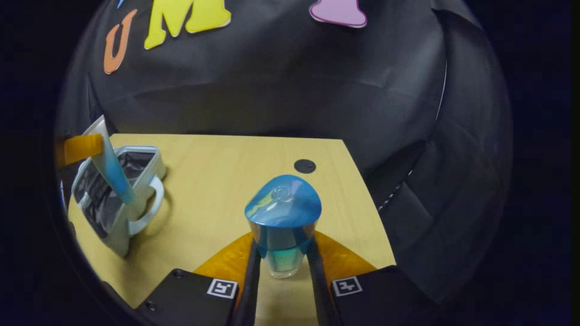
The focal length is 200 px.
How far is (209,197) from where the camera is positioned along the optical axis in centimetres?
42.1

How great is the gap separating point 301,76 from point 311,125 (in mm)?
193

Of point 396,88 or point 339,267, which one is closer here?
point 339,267

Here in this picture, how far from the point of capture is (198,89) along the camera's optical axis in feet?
1.872

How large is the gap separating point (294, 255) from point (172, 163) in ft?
1.803

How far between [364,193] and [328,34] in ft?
1.692

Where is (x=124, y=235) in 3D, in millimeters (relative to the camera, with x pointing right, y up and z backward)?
(-325, -165, -258)

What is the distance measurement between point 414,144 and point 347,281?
81.5 cm

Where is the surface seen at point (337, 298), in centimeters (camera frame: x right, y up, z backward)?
(1.9, -6.0, -5.8)

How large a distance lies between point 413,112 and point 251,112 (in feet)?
1.950

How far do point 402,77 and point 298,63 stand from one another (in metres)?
0.360

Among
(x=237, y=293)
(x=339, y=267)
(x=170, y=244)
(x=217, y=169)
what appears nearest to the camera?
(x=237, y=293)

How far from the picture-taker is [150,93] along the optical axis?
1.819 ft

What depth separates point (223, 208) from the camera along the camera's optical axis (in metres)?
0.397

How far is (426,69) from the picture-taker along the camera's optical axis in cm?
49.9

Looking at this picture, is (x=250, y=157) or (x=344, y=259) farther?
(x=250, y=157)

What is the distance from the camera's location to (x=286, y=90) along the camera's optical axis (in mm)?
581

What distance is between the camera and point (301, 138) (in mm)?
664

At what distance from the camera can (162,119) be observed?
632 millimetres

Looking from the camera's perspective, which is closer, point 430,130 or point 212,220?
point 212,220

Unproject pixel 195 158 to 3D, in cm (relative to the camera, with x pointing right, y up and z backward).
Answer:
(-28.5, 1.7, -54.7)

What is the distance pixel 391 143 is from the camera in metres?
0.705

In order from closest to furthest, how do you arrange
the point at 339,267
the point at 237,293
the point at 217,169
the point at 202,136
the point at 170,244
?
the point at 237,293
the point at 339,267
the point at 170,244
the point at 217,169
the point at 202,136
